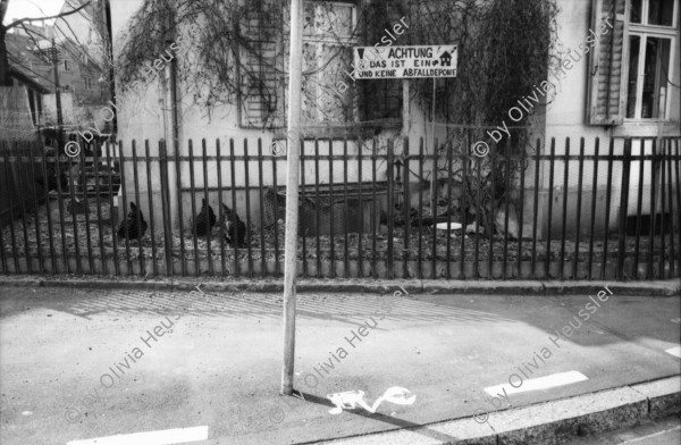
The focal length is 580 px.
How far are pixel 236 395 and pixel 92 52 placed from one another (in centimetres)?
700

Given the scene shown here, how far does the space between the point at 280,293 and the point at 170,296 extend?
113 centimetres

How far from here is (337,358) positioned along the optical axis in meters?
4.52

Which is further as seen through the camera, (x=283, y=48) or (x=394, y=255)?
(x=283, y=48)

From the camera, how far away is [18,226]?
8070 millimetres

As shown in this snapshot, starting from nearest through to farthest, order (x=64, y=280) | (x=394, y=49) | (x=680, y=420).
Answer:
1. (x=680, y=420)
2. (x=64, y=280)
3. (x=394, y=49)

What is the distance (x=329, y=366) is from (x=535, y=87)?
537cm

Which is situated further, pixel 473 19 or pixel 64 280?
pixel 473 19

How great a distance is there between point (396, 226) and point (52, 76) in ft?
21.9

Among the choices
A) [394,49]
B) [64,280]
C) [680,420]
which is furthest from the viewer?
[394,49]

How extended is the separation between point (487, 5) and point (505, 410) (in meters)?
6.32

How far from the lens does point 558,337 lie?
5.00 metres

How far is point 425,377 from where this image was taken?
13.7ft

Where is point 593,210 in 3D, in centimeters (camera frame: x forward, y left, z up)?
(638, -278, 13)

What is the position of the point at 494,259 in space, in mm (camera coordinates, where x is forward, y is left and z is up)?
(6711, -1778, -426)

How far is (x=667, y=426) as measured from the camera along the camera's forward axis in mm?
3893

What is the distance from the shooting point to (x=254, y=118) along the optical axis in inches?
343

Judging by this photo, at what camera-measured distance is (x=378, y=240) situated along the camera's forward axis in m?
7.76

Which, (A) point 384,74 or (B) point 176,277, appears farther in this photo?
(A) point 384,74

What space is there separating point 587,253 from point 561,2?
3.50 m

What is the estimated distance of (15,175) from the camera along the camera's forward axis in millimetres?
7785

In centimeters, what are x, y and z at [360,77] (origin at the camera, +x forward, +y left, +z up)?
(792, -27, 197)

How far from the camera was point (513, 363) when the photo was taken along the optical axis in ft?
14.5
